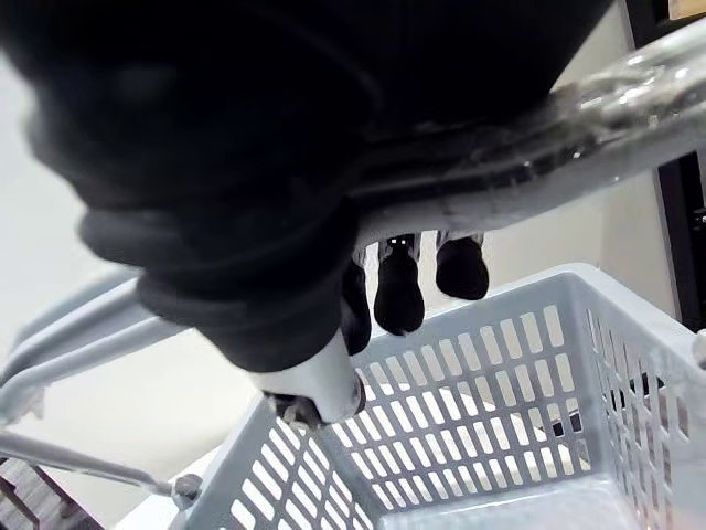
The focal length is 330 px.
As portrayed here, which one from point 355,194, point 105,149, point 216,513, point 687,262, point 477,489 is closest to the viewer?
point 105,149

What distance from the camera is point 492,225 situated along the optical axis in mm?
64

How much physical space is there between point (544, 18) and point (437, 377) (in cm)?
27.1

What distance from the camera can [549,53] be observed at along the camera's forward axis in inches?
2.11

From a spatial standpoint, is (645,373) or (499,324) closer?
(645,373)

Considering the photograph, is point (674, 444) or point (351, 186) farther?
point (674, 444)

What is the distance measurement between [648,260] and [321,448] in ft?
1.860

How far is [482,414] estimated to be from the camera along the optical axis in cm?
28.3

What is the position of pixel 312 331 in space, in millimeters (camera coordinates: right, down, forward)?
(-6, 11, 68)

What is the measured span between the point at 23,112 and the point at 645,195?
2.732ft

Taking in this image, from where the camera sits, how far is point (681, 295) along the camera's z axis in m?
0.511

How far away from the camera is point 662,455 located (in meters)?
0.171

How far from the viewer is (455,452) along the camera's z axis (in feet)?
1.017

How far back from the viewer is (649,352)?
0.155 meters

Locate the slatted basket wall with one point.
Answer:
[496, 432]

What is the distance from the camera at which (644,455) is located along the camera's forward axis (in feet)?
0.632

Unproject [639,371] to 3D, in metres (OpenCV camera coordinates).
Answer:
(0.151, 0.047, 0.170)

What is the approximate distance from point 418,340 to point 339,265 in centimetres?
22.0

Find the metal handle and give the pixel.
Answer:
(553, 120)
